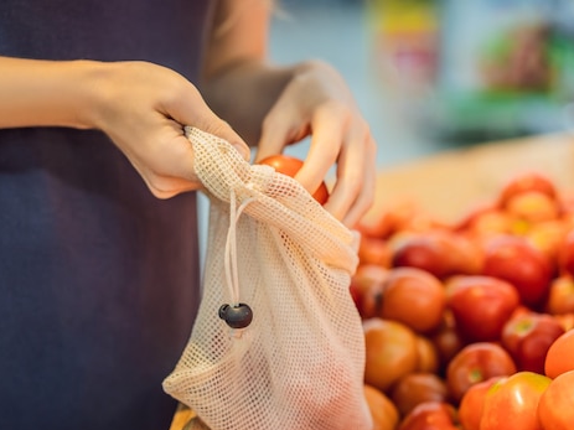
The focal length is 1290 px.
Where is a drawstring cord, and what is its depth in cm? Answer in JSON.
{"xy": [231, 270], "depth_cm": 90.4}
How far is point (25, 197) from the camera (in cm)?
99.9
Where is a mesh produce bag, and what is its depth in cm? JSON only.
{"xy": [289, 322], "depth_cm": 89.7}
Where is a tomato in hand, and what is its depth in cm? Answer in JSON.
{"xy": [293, 170], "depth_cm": 91.9}
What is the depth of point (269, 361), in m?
0.904
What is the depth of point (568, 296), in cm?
112.5
